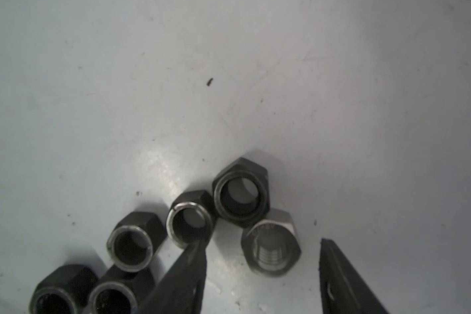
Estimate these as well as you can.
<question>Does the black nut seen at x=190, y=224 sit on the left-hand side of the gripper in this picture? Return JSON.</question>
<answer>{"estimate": true}</answer>
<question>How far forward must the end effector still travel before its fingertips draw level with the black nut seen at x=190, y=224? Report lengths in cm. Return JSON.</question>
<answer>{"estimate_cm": 1}</answer>
